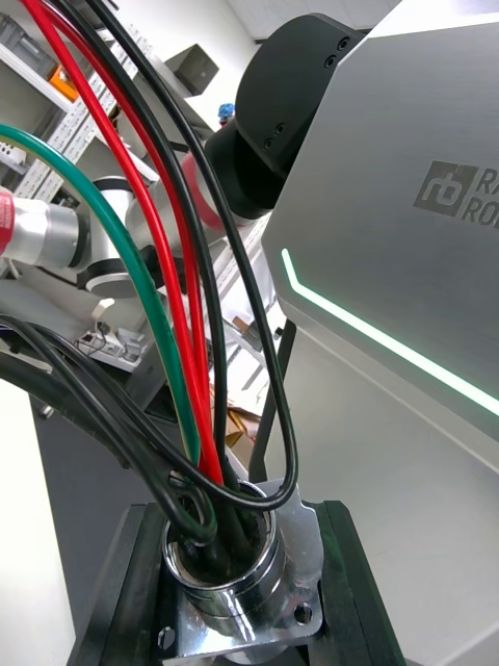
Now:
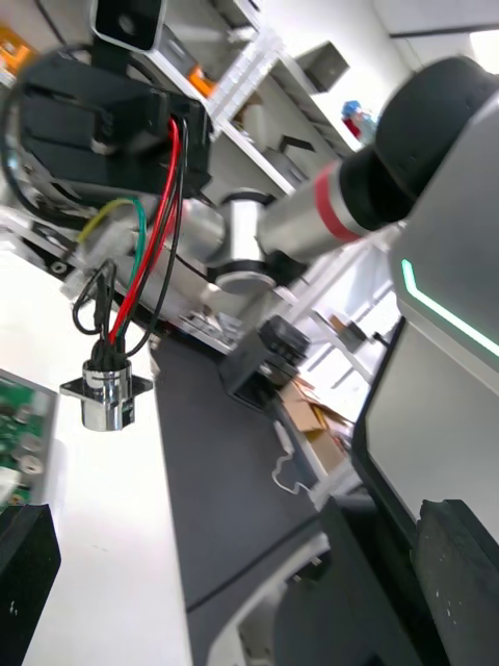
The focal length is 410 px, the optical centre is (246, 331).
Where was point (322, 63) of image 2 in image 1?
[193, 66]
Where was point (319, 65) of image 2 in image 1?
[189, 67]
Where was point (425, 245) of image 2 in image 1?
[301, 228]
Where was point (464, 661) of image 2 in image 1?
on the gripper
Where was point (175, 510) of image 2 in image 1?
[92, 552]
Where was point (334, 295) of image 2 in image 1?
[234, 296]
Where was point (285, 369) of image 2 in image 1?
hidden
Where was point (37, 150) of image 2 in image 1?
out of view
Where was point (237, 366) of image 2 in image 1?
[145, 382]
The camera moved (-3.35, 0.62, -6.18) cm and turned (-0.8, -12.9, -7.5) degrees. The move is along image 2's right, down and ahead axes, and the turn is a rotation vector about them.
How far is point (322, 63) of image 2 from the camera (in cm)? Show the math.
In image 1: (193, 66)
Lens distortion: small
With the camera's turn undone = (193, 66) rotated by (0.8, 12.9, 7.5) degrees = (321, 58)
Disparity in y = 58 − 63 = -5 px, too small to triangulate
Depth by eye ≈ 229.0 cm
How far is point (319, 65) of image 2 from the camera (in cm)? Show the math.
In image 1: (189, 67)
Lens distortion: small
With the camera's turn undone = (189, 67) rotated by (0.8, 12.9, 7.5) degrees = (317, 59)
Disparity in y = 59 − 65 = -6 px, too small to triangulate
Depth by eye ≈ 229.3 cm
